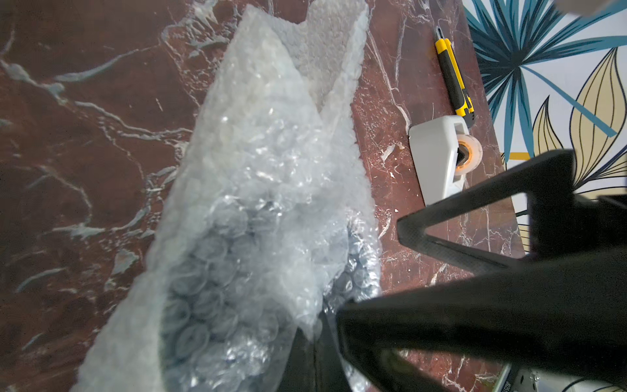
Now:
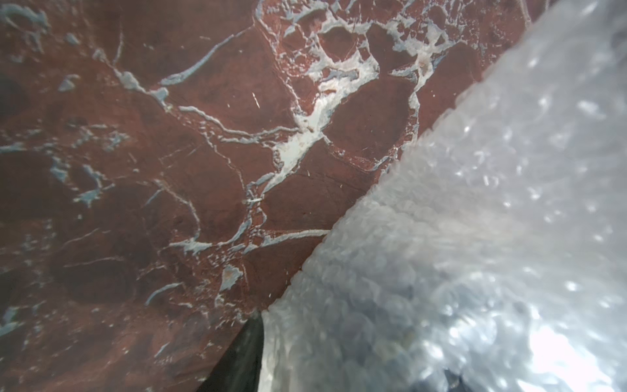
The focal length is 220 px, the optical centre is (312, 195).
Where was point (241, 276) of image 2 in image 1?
[137, 260]
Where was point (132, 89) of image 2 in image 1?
[20, 81]
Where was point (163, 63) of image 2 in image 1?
[59, 62]
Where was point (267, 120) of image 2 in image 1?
[170, 122]
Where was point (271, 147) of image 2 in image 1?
[173, 145]
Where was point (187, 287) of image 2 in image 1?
[72, 272]
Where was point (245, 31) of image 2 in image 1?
[150, 48]
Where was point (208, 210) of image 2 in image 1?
[102, 197]
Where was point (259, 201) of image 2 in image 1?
[159, 190]
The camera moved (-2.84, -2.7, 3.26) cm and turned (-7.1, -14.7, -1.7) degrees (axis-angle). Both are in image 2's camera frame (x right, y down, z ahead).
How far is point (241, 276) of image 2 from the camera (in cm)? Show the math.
Same point in image 1: (137, 260)
Lens distortion: small
Corrected for the turn = (137, 260) rotated by (7.1, 14.7, 1.7) degrees = (217, 221)
Disparity in y = 221 - 276 = -55 px
Pixels from centre = 221 - 195 = 26 px
Depth = (focal length * move down - pixels from centre * move ahead) / disparity = (220 * (-2.7) - 26 * 3.26) / (-55) = (-594 - 84.76) / (-55) = -678.76 / (-55) = 12.3 cm
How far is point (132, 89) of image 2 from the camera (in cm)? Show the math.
Same point in image 1: (20, 81)
Lens distortion: small, but non-square pixels can throw off triangulation
Depth ≈ 10.9 cm
